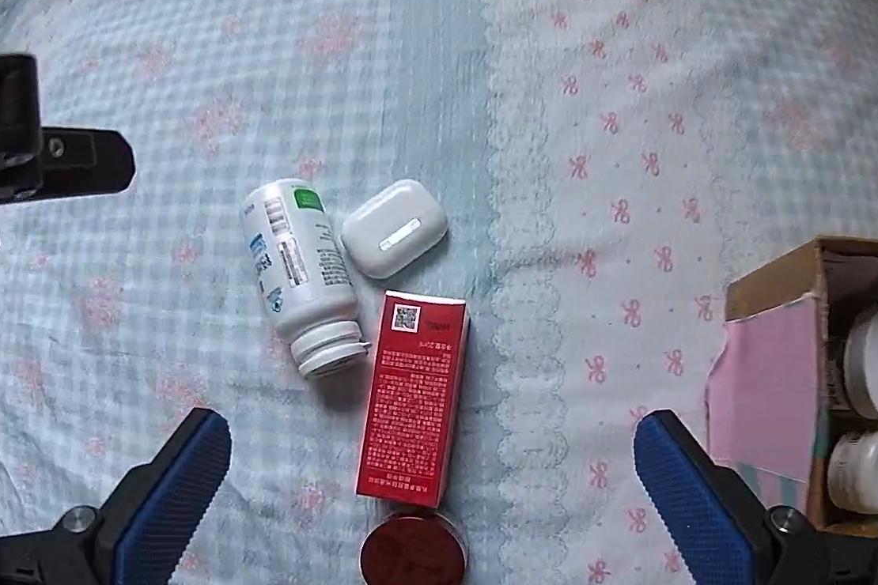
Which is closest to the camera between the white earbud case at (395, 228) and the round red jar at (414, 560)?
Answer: the round red jar
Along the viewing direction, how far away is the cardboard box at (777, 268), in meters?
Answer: about 0.195m
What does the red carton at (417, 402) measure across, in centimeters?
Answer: about 4.4cm
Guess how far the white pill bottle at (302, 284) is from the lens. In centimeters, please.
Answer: about 24.3cm
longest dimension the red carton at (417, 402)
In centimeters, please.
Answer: about 10.4cm
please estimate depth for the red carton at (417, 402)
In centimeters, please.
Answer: about 23.0cm
